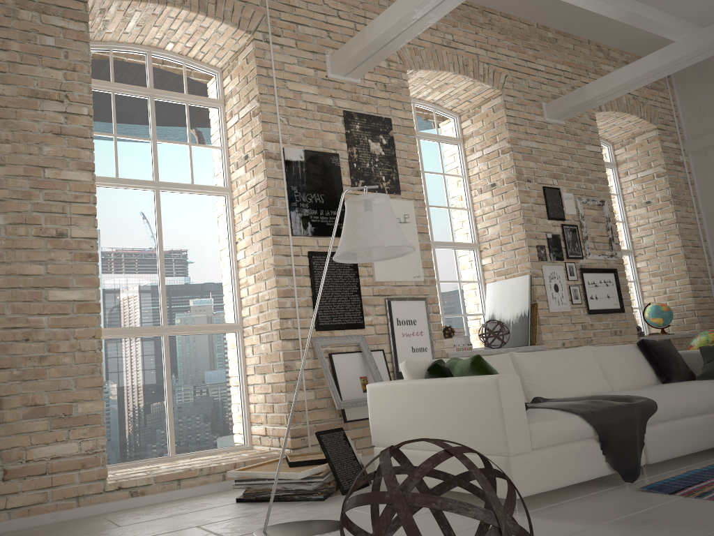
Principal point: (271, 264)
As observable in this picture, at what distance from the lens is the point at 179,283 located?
5.40m

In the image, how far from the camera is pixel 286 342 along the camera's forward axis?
5.01m

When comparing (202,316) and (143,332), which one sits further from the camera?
(202,316)

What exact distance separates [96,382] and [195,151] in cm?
245

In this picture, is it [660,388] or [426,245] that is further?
[426,245]

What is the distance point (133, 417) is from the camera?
4974mm

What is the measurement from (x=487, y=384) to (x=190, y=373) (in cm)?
278

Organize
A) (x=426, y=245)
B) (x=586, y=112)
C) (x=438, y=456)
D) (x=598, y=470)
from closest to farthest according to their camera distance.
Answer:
(x=438, y=456) → (x=598, y=470) → (x=426, y=245) → (x=586, y=112)

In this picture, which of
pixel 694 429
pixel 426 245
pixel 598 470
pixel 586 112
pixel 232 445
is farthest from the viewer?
pixel 586 112

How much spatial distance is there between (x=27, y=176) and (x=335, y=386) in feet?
9.06

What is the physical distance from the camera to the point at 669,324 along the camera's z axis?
850cm

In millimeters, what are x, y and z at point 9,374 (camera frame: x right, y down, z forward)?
(-1663, 696, 3948)

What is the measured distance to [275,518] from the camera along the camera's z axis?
3430mm

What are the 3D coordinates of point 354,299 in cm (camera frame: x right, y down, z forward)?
(72, 30, 541)

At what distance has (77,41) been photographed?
15.2 ft

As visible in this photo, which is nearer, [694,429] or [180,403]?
[694,429]

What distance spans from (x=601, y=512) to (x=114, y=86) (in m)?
4.70

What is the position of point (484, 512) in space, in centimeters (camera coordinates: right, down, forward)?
(55, 64, 160)

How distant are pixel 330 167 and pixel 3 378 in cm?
319

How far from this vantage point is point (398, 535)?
2864 millimetres

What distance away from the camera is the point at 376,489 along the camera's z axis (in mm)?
2044

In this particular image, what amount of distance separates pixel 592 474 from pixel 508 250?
3.97m

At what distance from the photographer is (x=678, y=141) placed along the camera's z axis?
8.91 m
